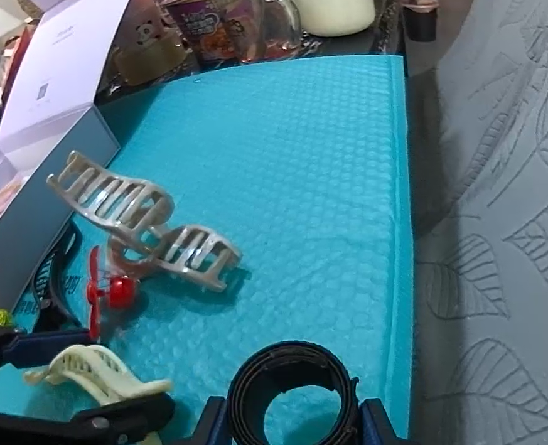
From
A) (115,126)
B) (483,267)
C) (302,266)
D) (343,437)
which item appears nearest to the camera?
(343,437)

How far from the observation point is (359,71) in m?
0.305

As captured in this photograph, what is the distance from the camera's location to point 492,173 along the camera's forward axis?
30.4 centimetres

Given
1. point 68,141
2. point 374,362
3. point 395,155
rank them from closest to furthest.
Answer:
1. point 374,362
2. point 395,155
3. point 68,141

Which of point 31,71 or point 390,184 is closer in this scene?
point 390,184

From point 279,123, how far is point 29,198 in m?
0.210

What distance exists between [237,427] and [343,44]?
43.3 centimetres

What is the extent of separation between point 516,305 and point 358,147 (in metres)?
0.151

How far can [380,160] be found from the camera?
22.8cm

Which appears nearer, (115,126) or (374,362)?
(374,362)

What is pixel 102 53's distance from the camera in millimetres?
342

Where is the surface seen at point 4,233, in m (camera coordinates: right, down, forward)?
(-0.212, -0.004, 0.252)

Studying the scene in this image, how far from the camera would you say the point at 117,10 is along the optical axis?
1.161 ft

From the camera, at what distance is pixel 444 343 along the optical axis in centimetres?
29.7

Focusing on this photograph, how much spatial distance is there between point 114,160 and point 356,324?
11.44 inches

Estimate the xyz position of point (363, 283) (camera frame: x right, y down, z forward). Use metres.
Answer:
(0.042, 0.028, 0.176)

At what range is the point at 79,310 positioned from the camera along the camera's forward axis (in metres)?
0.230

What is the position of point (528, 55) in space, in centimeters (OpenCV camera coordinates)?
(30.6, -23.0, 37.7)

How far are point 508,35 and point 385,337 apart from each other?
1.706ft

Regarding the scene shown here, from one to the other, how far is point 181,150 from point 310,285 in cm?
18.4

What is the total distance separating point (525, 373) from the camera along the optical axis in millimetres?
191

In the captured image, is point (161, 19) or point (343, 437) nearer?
point (343, 437)

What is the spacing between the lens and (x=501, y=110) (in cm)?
44.4
